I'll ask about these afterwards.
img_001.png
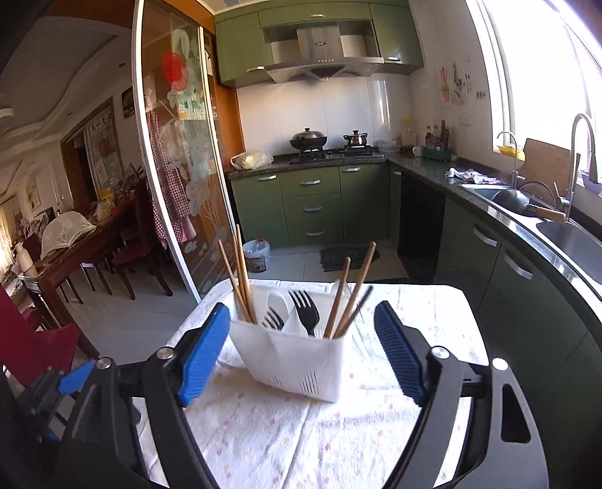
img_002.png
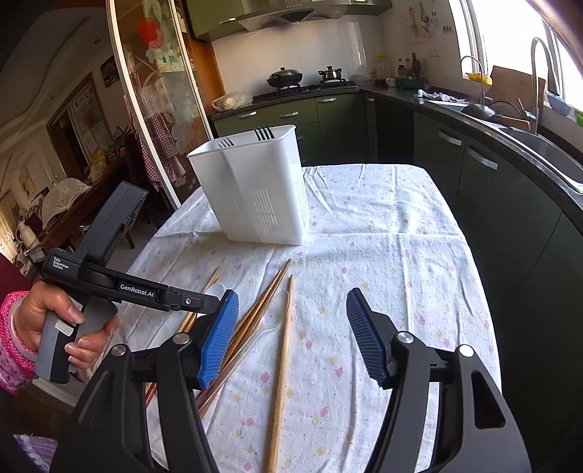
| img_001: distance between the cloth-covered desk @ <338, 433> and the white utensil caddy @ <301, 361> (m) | 0.13 |
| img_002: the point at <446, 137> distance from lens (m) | 0.56 |
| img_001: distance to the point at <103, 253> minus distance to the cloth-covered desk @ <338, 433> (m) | 1.44 |
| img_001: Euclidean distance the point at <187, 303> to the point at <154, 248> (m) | 0.51 |
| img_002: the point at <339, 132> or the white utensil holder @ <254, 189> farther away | point at <339, 132> |
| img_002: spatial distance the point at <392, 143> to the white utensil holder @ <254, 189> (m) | 1.22 |
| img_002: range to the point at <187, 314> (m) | 0.26 |
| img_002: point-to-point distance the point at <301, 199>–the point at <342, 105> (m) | 1.65 |
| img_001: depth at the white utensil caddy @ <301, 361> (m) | 0.22 |
